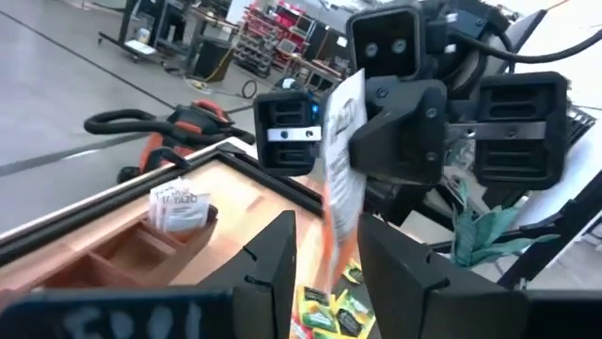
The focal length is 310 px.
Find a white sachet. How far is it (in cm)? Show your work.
Location: (182, 207)
Edges: (165, 211), (207, 211)
Apparent span = 207 - 165 = 42 px
Real span ≈ 5.8 cm
Distance from the camera = focal length · real span / apparent span = 310 · 5.8 / 42 = 42.8 cm
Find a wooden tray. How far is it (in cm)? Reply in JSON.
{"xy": [123, 250], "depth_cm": 38.4}
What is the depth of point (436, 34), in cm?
20.0
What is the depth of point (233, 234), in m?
0.519
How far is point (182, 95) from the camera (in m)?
3.532
